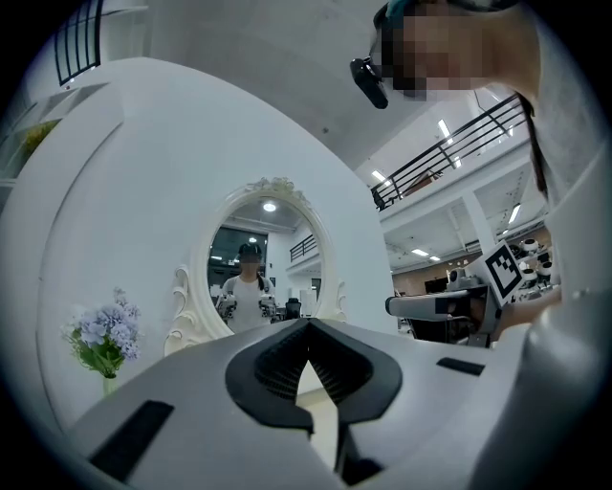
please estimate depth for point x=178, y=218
38.4 centimetres or so.
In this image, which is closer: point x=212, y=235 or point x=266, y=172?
Going with point x=212, y=235.
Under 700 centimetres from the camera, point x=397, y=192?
Yes.
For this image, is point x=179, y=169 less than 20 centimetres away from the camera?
No.
